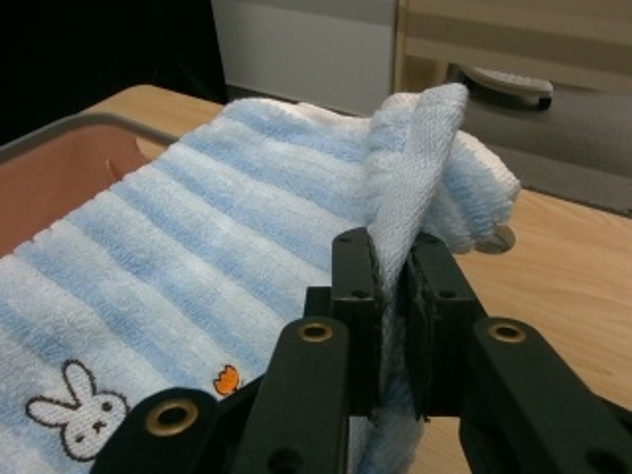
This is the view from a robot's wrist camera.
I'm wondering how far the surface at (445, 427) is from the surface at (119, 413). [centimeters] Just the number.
21.1

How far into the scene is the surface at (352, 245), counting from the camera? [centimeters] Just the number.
9.7

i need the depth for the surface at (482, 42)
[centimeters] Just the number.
122.4

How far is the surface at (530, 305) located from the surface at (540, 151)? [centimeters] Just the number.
135.1

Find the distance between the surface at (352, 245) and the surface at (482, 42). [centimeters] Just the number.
135.4

